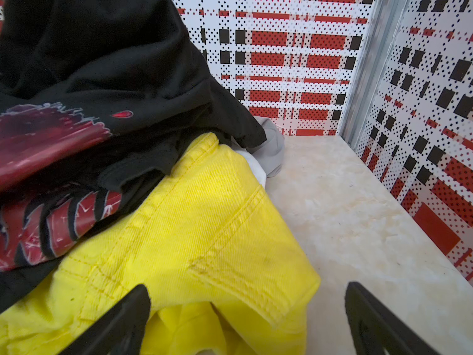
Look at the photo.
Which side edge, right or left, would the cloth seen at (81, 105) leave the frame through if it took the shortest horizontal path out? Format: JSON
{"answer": "left"}
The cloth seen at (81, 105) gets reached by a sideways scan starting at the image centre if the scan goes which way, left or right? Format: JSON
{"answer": "left"}
